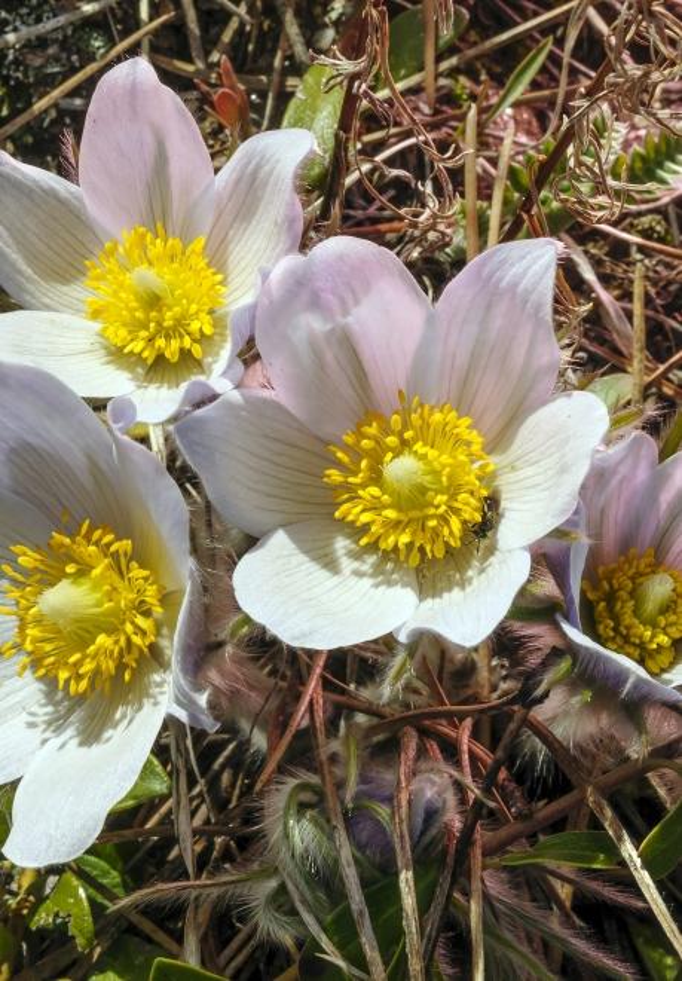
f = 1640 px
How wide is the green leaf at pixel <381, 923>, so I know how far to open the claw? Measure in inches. To fit around the green leaf at pixel <381, 923>, the fingers should spread 0.4 inches.
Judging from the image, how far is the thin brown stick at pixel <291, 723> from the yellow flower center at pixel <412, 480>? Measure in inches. The vector from the thin brown stick at pixel <291, 723> to the yellow flower center at pixel <412, 480> has a length of 1.3 inches.
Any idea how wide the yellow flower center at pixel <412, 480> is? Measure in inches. The span of the yellow flower center at pixel <412, 480> from edge to edge is 0.8 inches.
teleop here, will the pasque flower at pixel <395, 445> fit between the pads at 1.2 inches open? no
